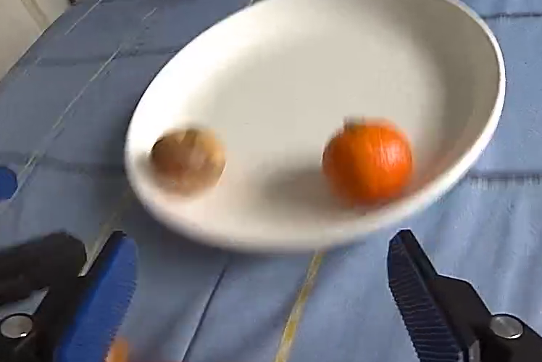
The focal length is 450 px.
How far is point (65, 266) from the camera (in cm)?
13.3
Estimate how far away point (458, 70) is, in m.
0.277
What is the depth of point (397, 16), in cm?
33.8
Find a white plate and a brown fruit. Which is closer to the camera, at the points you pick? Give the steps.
White plate: at (275, 78), depth ≈ 35.5 cm
Brown fruit: at (187, 160), depth ≈ 25.6 cm
Depths: 25.6 < 35.5
Closer: brown fruit
